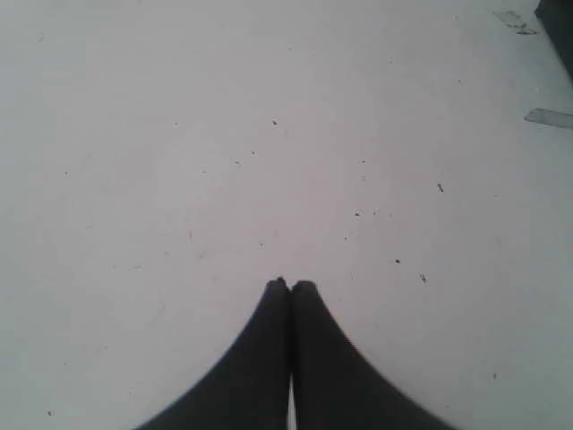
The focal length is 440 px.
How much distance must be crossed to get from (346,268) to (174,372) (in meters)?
0.114

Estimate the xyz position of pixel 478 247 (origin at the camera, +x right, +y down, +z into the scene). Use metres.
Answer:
(0.126, 0.034, 0.288)

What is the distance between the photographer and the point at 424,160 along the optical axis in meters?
0.345

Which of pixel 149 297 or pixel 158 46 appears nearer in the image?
pixel 149 297

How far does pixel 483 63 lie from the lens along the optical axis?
43.7 cm

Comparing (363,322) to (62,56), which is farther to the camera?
(62,56)

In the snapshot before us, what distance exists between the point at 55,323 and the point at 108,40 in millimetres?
312

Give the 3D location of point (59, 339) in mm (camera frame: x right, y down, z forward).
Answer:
(-119, 76, 236)

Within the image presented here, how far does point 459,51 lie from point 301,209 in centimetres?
26.7

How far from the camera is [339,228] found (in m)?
0.296

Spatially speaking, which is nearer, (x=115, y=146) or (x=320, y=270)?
(x=320, y=270)

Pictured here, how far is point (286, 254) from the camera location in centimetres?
28.0

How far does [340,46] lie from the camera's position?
0.452m

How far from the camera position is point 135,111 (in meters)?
0.379

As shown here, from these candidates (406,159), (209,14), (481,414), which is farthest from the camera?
(209,14)

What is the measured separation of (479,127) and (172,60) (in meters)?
0.288

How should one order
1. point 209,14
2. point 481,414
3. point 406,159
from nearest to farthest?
1. point 481,414
2. point 406,159
3. point 209,14

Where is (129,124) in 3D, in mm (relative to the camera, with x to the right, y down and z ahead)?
(-129, -58, 367)

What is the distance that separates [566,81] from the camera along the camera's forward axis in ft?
1.366

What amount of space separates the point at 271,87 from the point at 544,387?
0.302m

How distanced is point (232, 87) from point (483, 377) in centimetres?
30.0

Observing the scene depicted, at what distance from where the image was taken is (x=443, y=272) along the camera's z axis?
0.273m

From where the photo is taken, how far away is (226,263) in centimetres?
27.4
